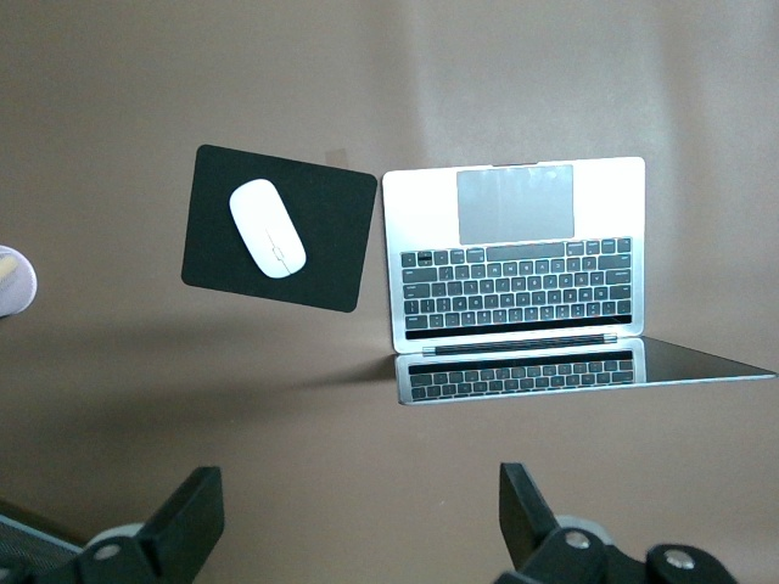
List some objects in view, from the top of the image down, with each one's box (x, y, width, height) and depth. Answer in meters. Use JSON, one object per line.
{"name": "black mouse pad", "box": [181, 145, 196, 166], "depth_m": 0.541}
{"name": "silver laptop", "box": [382, 157, 269, 247], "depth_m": 0.553}
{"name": "white computer mouse", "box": [229, 179, 78, 100], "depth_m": 0.520}
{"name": "white cup", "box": [0, 246, 38, 72], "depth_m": 0.527}

